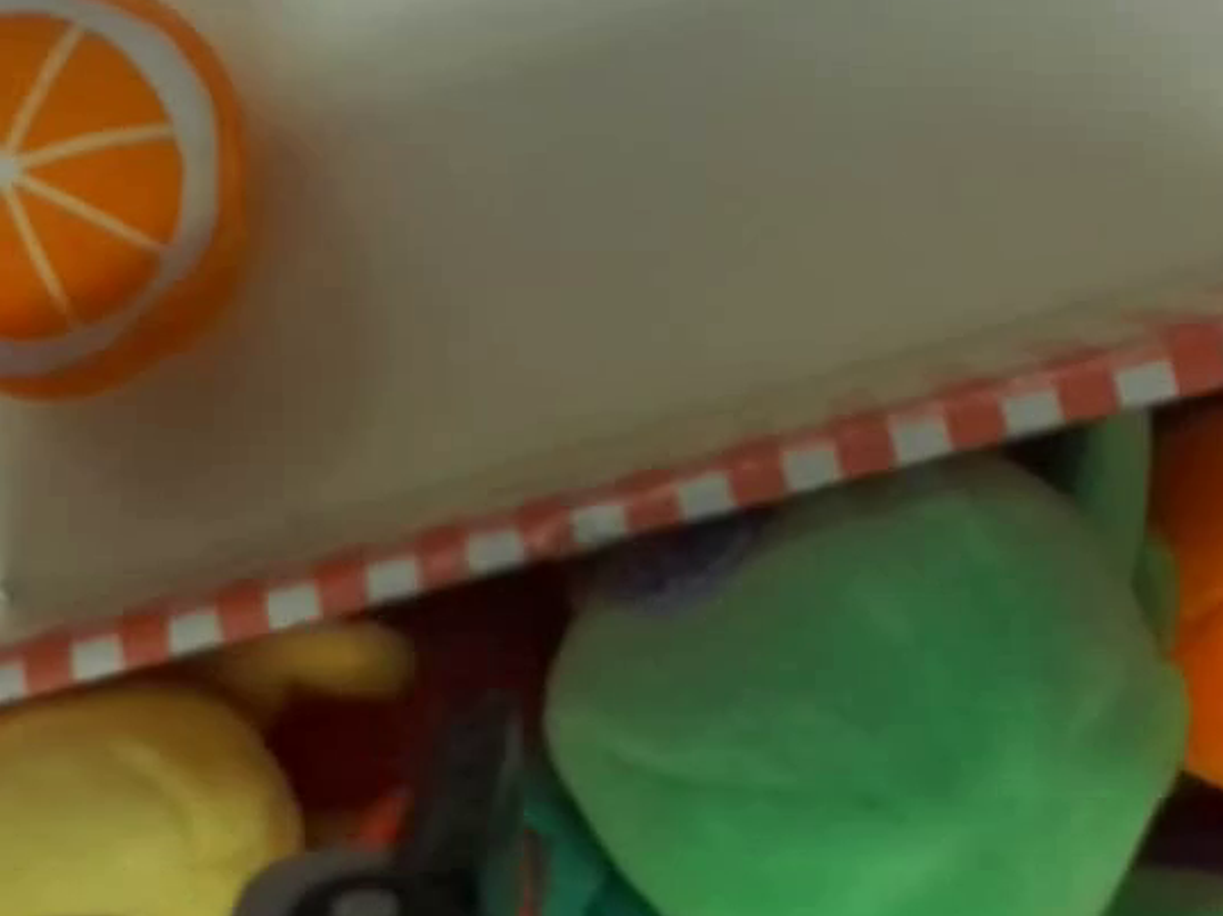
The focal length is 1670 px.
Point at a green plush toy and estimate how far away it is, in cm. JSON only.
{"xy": [862, 714], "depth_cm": 16.6}
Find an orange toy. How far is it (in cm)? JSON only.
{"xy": [42, 156], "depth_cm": 20.6}
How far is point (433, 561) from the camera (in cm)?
15.9
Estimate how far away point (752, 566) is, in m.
0.171
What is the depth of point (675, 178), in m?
0.246
